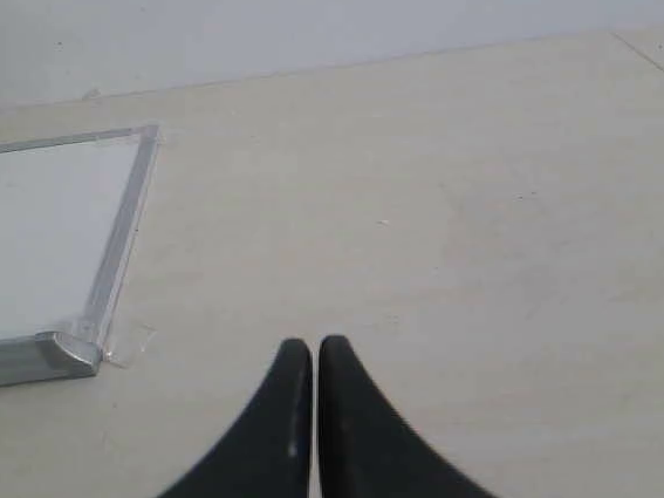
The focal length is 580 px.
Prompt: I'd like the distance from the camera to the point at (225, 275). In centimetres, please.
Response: Approximately 39.7 centimetres.

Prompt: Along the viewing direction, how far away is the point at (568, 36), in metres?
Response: About 0.657 metres from the camera.

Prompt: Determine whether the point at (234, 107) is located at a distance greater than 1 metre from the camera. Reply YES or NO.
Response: NO

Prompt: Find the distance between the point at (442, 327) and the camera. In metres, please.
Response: Approximately 0.345 metres.

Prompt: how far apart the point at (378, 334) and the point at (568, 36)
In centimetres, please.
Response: The distance is about 48.9 centimetres.

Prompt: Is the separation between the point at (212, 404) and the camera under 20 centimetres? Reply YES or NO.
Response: NO

